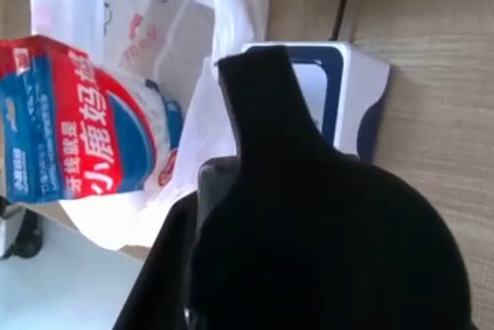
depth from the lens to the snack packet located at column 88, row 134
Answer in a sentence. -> In this image, the depth of the snack packet located at column 88, row 134 is roughly 40.8 centimeters.
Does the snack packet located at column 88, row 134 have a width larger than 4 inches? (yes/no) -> Yes.
